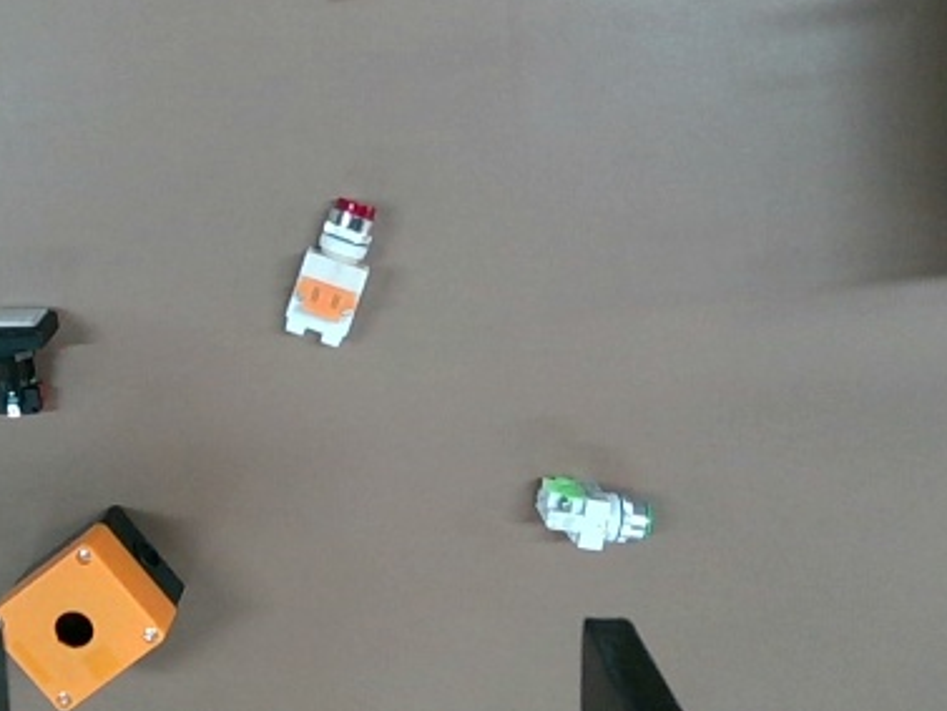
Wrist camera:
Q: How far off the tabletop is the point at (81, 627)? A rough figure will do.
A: Its height is 4cm.
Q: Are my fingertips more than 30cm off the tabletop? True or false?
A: True
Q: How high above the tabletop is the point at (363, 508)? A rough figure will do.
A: Its height is 0cm.
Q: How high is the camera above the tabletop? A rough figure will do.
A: It's 57cm up.
